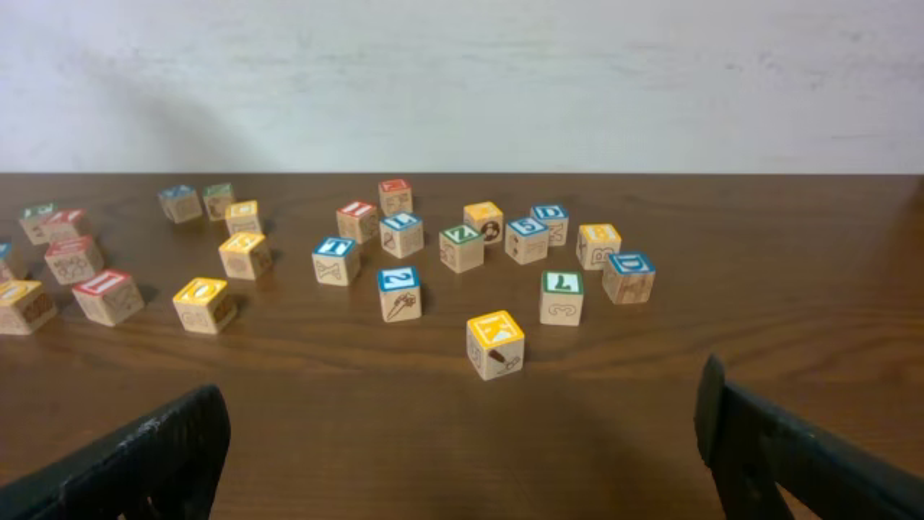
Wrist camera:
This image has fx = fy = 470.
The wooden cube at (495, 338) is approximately 40 mm in width.
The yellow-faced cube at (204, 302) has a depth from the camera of 340 mm.
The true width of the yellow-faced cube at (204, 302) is 37 mm.
